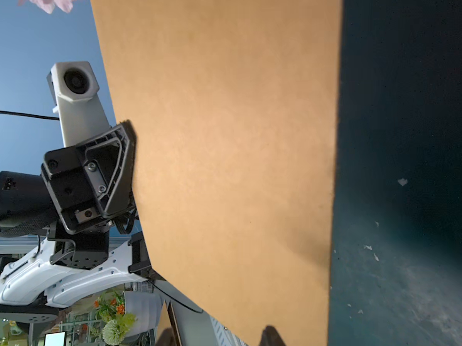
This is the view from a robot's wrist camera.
how far is the brown sheet located at (221, 54) away from the gripper tips
Tell me briefly.
=> I estimate 105 millimeters.
